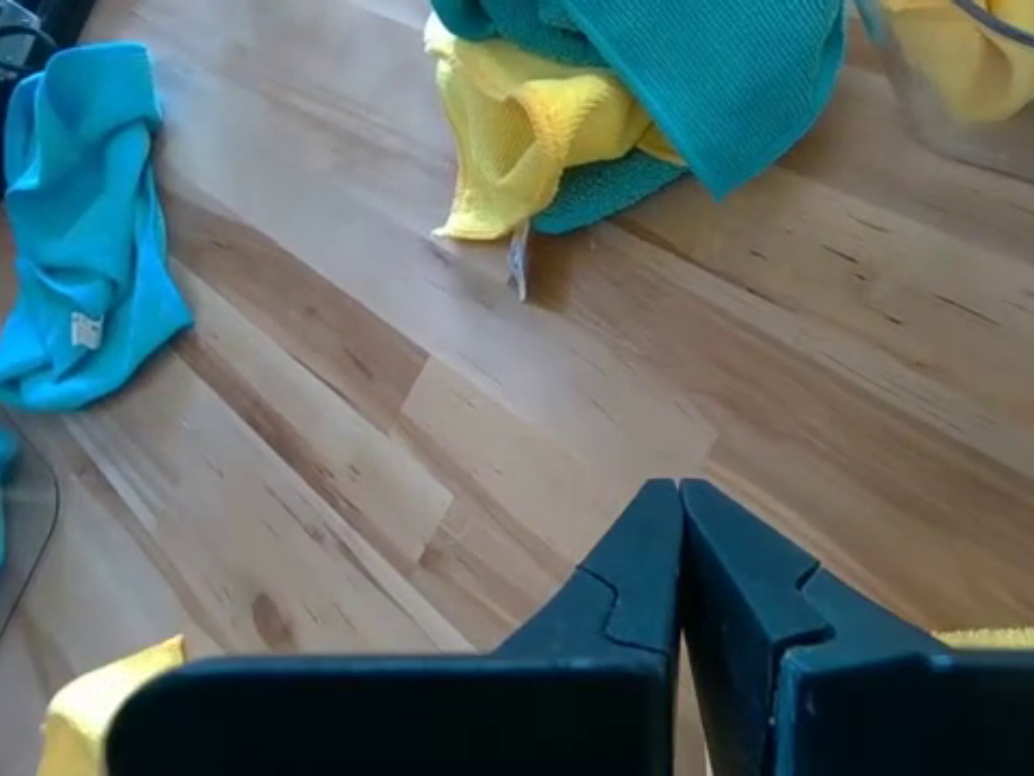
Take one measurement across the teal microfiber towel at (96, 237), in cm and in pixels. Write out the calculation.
Physical size ≈ 21.6 cm
Edge pixels: (84, 403), (111, 44)
Size in pixels = √((111 − 84)² + (403 − 44)²) = 360 px
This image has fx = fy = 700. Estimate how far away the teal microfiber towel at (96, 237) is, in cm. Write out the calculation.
Depth = focal length × physical size ÷ size in pixels = 700 × 21.6 ÷ 360 = 42.0 cm
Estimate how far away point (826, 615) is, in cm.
6.4
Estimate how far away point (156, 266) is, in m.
0.402
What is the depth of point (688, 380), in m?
0.262
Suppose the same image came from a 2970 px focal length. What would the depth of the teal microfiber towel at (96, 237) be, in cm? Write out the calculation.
Depth = focal length × physical size ÷ size in pixels = 2970 × 21.6 ÷ 360 = 178.2 cm
